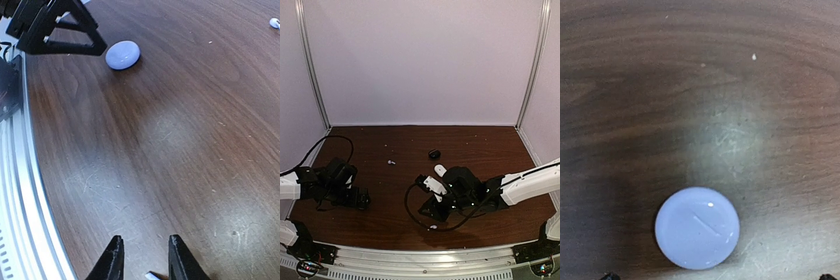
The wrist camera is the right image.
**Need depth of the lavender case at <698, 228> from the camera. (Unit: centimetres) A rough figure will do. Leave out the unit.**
13

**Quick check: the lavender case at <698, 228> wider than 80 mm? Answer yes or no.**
no

